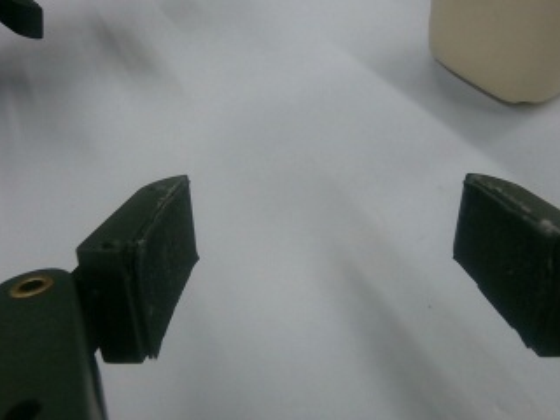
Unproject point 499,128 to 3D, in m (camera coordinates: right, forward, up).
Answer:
(0.114, 0.191, 0.042)

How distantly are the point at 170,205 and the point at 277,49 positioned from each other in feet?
0.713

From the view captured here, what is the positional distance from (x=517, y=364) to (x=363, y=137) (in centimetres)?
13.0

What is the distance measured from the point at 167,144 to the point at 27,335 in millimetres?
200

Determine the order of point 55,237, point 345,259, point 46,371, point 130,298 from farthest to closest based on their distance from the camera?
point 55,237 → point 345,259 → point 130,298 → point 46,371

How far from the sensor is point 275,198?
20.2 cm

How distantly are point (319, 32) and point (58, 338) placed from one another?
0.876 ft

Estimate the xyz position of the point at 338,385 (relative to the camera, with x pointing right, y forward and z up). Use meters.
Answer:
(0.023, 0.146, -0.068)

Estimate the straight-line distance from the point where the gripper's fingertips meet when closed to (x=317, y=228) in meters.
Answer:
0.075

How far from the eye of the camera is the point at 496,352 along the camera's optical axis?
0.137 m

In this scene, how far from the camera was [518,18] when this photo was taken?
158mm

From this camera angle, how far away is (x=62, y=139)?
0.275 meters

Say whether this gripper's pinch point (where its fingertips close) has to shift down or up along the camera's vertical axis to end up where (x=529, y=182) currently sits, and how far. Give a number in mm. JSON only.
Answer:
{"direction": "up", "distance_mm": 19}

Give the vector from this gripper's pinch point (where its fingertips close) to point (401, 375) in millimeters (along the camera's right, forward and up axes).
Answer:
(32, 30, -57)

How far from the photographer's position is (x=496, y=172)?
0.584ft

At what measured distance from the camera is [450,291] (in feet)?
0.505

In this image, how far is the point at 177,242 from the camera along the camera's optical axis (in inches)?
3.62

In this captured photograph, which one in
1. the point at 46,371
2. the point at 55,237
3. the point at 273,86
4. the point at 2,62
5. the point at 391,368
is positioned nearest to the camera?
the point at 46,371

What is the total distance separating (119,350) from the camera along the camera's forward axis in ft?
0.250

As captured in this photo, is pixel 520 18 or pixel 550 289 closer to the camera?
pixel 550 289

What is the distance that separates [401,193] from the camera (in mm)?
185

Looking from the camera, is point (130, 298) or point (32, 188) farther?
point (32, 188)

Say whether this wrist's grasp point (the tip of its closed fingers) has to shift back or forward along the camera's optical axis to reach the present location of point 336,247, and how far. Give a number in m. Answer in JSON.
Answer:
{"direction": "forward", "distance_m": 0.066}

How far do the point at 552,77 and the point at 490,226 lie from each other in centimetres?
13.9

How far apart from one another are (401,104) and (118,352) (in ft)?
0.641

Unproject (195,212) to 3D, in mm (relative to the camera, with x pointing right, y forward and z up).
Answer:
(-46, 210, -1)
